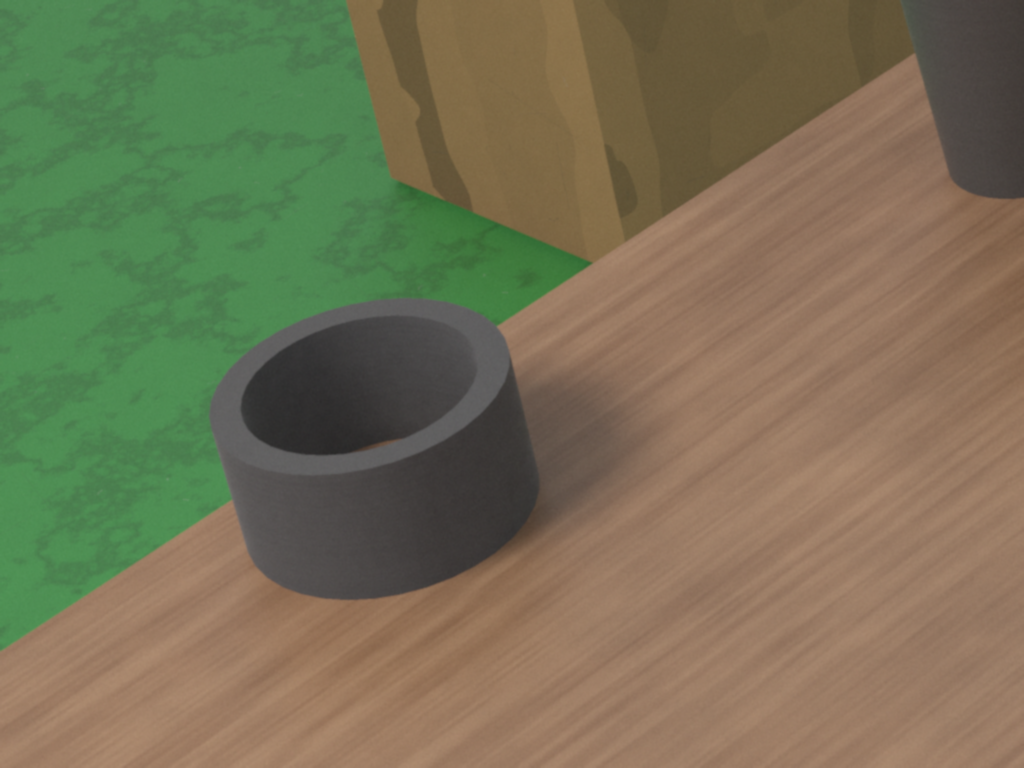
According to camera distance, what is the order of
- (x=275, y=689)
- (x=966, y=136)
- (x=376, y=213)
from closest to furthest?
(x=275, y=689) < (x=966, y=136) < (x=376, y=213)

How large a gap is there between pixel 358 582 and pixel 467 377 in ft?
0.27

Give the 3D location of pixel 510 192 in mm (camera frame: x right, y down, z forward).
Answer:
(-1, -139, 2705)

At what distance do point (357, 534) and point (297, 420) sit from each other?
0.256 feet

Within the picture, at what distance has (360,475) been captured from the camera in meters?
1.12

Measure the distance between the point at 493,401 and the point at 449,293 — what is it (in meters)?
1.54

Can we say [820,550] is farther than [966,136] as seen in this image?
No

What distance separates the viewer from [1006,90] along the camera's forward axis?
1.24 metres

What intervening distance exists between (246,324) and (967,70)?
4.941 feet

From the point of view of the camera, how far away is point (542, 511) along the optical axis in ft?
3.83

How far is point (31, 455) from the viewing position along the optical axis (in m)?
2.61

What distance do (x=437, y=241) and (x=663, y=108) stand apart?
230 millimetres

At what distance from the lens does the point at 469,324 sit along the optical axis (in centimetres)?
117.7

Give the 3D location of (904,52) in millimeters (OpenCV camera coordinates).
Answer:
(291, -246, 2754)

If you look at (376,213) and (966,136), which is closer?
(966,136)

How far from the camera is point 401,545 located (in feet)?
3.73

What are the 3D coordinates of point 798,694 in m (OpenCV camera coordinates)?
(0.082, 0.089, 1.067)

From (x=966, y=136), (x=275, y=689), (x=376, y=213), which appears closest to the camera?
(x=275, y=689)

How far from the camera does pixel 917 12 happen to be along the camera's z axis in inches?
48.59

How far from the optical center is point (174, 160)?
2928mm

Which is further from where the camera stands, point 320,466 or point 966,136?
point 966,136

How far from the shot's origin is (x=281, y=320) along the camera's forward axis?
8.842 feet

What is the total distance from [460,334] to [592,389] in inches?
2.53
